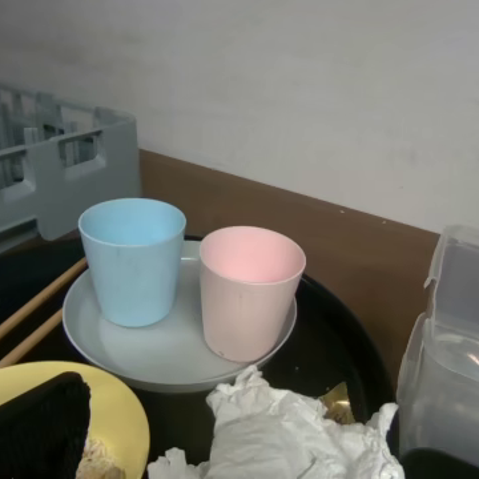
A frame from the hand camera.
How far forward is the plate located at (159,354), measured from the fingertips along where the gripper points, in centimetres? 19 centimetres
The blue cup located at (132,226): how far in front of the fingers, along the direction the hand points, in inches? 10 inches
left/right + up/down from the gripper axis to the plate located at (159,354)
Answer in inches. 4 inches to the left / 6 inches down
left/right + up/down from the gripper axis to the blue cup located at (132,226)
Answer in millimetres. 133 millimetres to the left / 67 millimetres down
